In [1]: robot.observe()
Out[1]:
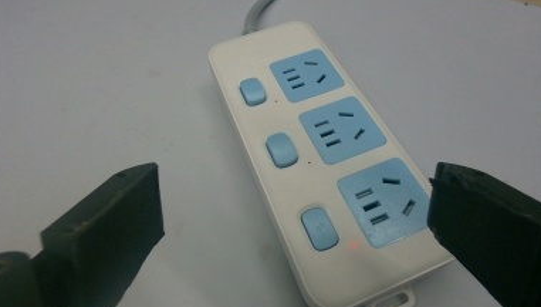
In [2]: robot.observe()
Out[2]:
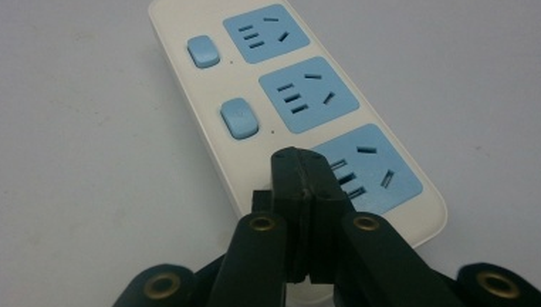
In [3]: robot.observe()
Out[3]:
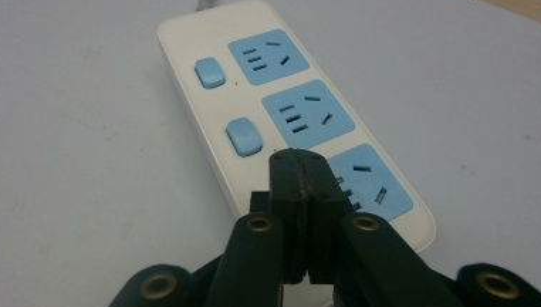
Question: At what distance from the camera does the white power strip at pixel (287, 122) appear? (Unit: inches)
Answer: It's about 6 inches away.

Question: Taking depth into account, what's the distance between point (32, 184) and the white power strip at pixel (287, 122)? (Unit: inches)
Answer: ~5 inches

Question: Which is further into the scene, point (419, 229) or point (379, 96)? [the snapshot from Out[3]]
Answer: Farther: point (379, 96)

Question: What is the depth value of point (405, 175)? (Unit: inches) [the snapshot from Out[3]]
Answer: I'd say 7 inches.

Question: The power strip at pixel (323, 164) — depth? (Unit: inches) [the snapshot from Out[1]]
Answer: 6 inches from the camera.

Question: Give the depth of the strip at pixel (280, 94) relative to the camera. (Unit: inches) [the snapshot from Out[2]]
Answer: 5 inches.

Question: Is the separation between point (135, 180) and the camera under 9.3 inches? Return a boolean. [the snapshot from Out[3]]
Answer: True

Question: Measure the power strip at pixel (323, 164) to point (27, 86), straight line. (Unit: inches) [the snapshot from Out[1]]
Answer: Roughly 9 inches in a straight line.

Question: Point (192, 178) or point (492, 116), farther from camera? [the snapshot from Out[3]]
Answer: Point (492, 116), by depth.

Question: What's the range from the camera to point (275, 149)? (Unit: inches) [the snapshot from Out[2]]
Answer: It's about 5 inches away.

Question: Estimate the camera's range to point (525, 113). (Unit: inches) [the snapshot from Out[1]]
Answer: Maybe 8 inches.

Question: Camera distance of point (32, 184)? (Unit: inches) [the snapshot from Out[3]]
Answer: About 6 inches.

